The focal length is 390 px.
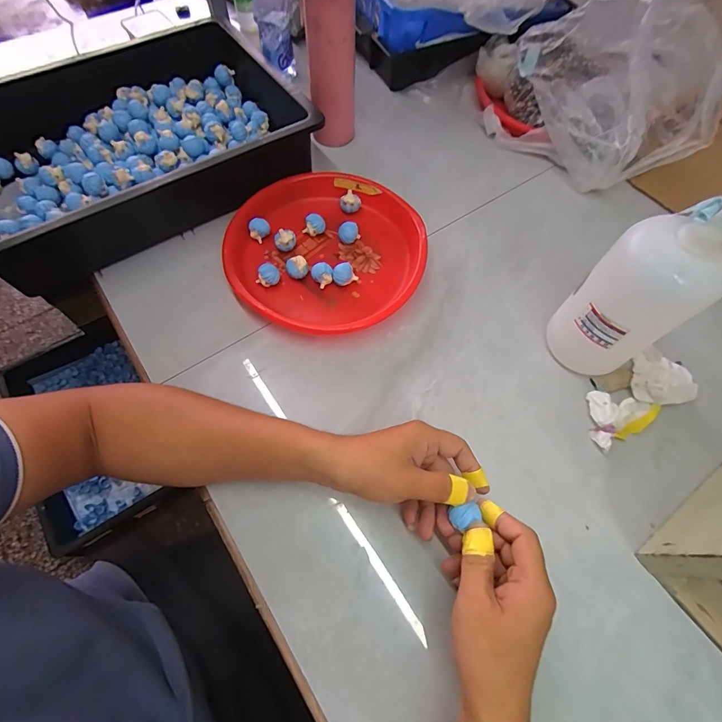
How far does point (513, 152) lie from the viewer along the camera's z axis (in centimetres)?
62.0

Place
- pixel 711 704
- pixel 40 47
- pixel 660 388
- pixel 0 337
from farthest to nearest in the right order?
pixel 0 337 → pixel 40 47 → pixel 660 388 → pixel 711 704

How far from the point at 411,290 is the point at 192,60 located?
0.523m

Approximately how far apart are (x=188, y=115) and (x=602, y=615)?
2.548ft

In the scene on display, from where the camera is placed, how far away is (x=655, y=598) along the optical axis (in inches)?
14.27

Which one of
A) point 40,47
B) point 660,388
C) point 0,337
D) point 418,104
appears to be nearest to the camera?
point 660,388

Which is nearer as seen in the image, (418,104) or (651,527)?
(651,527)

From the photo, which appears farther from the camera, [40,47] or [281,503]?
[40,47]

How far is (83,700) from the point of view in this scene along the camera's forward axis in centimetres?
27.5

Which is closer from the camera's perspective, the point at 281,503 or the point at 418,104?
the point at 281,503

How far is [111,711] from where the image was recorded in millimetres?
296

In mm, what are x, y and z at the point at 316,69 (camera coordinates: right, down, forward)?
(-59, -387, 515)

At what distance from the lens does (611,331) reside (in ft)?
1.252

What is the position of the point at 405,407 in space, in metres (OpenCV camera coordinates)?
(0.050, 0.052, 0.438)

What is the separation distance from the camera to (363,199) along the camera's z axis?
1.807 ft

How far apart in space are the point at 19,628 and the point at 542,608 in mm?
362

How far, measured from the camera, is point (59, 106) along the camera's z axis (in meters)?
0.569

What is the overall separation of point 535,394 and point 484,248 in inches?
8.55

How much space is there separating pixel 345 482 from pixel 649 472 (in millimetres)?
326

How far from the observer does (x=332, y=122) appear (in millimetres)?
585

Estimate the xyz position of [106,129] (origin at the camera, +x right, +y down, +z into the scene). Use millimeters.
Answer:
(-362, -328, 548)

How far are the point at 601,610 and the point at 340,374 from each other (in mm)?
336

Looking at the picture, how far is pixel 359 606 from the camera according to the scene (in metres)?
0.356
